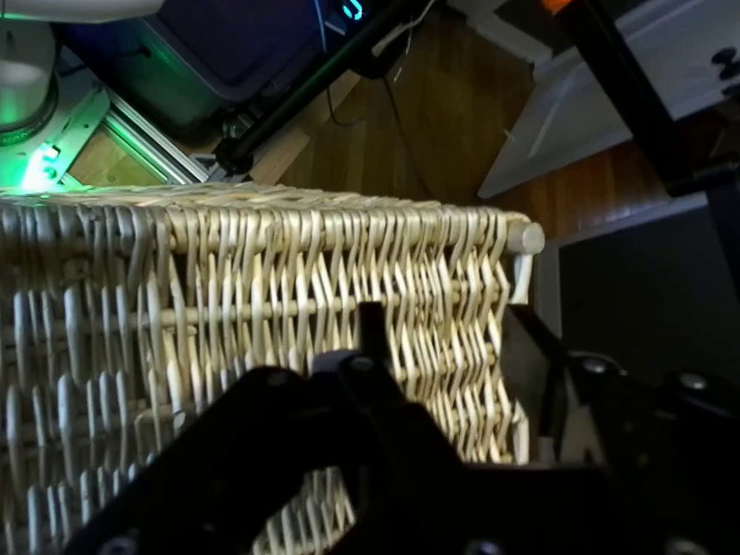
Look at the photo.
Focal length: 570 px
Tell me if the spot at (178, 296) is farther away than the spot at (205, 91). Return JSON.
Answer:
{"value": false}
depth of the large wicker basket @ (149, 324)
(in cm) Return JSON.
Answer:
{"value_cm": 22.8}
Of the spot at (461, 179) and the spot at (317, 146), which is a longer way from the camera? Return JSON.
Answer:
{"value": "spot at (461, 179)"}
